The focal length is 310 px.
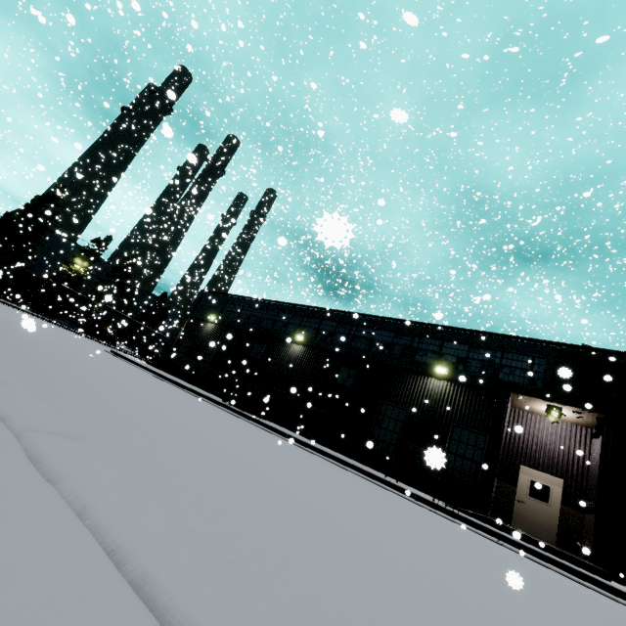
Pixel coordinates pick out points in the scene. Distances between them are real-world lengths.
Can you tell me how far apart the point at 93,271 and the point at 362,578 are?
63.8 m

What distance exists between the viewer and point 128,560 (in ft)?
2.80

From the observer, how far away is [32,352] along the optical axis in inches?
252

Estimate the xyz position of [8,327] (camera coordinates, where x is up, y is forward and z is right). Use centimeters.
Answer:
(-43, 953, -928)

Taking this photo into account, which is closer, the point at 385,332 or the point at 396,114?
the point at 396,114

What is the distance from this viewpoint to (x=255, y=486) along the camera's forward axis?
348 centimetres

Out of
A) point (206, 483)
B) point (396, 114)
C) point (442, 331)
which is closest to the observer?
point (396, 114)

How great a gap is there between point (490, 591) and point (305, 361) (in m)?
16.5

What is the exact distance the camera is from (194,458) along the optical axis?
357 centimetres

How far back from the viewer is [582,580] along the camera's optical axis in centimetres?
809

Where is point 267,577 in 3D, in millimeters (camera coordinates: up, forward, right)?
(-1429, 1690, -246)

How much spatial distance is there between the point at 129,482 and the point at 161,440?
270cm

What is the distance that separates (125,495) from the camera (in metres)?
1.21

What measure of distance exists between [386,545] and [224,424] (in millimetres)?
6138

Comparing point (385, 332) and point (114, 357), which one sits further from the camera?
point (114, 357)

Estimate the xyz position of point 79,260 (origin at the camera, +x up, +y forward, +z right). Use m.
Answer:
(8.30, 49.62, -36.99)

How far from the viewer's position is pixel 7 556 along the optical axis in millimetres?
721

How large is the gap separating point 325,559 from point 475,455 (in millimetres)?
13663

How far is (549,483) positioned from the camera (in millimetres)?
13305

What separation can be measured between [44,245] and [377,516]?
69084mm

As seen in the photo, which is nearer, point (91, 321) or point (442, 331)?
point (442, 331)

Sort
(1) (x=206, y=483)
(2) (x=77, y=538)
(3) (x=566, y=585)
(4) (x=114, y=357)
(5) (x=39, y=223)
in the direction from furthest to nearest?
(5) (x=39, y=223) > (4) (x=114, y=357) > (3) (x=566, y=585) > (1) (x=206, y=483) > (2) (x=77, y=538)

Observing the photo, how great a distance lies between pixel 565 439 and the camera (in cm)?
1361
